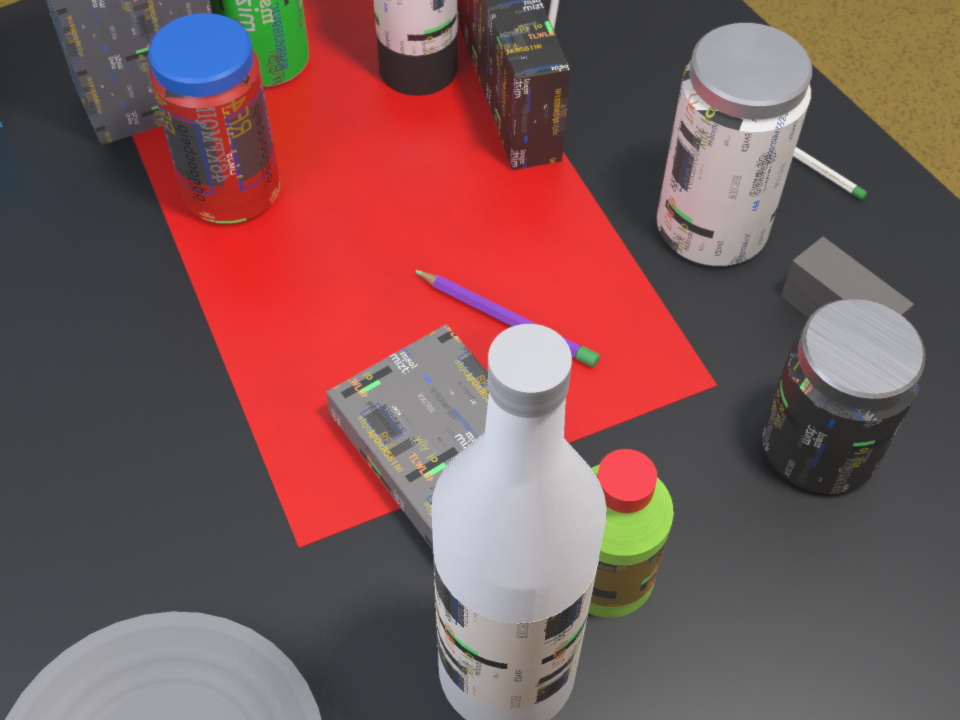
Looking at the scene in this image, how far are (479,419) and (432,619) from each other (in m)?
0.122

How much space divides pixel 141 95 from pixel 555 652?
524 millimetres

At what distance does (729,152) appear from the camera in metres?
0.773

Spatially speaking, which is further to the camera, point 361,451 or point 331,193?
point 331,193

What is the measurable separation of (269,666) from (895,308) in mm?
439

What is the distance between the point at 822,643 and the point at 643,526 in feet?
0.477

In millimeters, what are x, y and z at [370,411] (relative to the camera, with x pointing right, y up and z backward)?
(-66, -31, -768)

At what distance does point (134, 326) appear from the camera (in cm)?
83.5

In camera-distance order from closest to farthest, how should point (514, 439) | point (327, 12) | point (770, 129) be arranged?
point (514, 439) → point (770, 129) → point (327, 12)

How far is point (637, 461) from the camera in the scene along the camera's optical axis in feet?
2.127

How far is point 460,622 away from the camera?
58.5 cm

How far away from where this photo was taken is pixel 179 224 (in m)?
0.884

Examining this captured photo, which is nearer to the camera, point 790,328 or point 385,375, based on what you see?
point 385,375

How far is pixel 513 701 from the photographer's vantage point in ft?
2.113

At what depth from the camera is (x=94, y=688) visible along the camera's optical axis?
687 millimetres

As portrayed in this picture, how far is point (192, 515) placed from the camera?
2.485 ft

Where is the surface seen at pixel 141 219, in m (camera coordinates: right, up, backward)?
(-0.235, 0.098, -0.887)
